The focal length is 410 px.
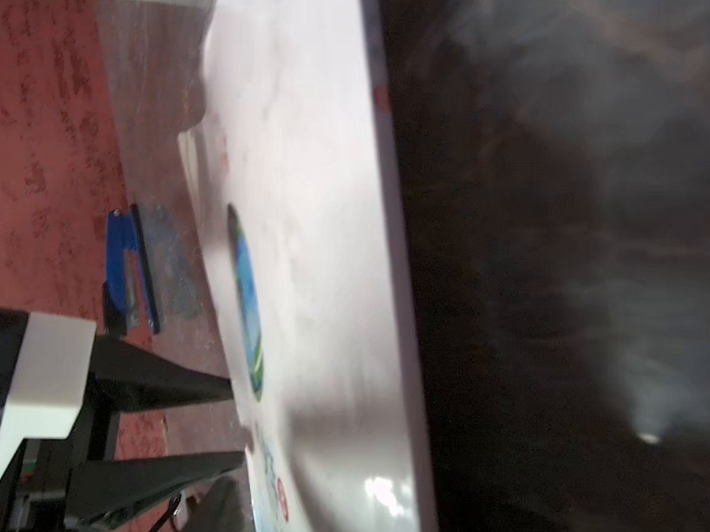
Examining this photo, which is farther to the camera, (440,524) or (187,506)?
(187,506)

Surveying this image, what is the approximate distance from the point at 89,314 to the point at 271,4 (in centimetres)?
65.2

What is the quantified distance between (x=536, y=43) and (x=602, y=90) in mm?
13

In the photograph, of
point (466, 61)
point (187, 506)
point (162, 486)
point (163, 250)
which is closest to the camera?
point (466, 61)

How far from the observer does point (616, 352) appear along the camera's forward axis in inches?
2.68

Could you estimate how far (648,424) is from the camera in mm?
66

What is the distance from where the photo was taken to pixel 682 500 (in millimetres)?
65

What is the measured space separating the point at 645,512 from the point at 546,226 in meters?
0.045

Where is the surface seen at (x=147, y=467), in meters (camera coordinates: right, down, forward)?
(-0.105, 0.094, 0.198)

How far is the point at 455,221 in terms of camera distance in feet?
0.286

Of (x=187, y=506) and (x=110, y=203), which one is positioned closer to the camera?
(x=187, y=506)

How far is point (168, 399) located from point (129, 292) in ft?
1.057

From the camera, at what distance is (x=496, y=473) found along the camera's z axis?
0.091 metres

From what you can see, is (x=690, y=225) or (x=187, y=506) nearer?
(x=690, y=225)

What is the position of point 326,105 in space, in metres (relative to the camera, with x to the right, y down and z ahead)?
(-0.006, -0.028, 0.075)

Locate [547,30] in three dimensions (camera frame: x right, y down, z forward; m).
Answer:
(0.030, -0.035, 0.067)

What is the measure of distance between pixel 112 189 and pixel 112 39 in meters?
0.227

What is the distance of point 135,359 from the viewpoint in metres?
0.215

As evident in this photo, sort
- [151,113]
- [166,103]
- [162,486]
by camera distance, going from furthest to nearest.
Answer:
[151,113]
[166,103]
[162,486]

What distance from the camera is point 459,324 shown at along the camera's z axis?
9.2 cm

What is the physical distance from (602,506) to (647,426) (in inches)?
0.69

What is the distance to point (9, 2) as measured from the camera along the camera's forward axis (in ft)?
1.790

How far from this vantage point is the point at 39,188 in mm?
565
